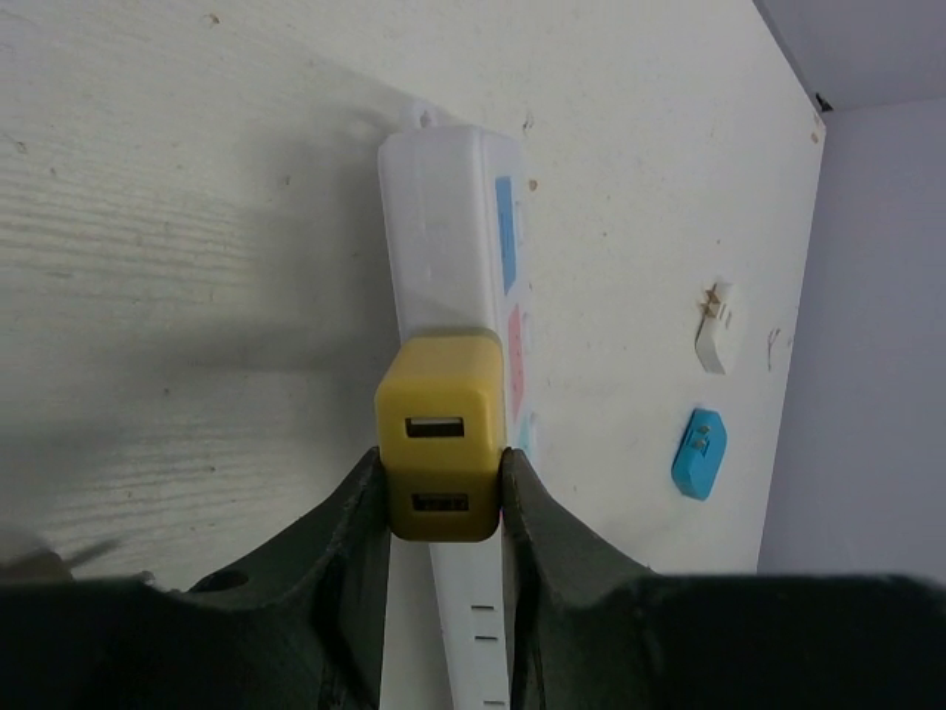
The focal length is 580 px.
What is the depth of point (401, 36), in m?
0.20
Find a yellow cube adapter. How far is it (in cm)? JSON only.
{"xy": [438, 398], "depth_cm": 12.5}
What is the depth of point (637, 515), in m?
0.41
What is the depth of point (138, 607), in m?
0.04
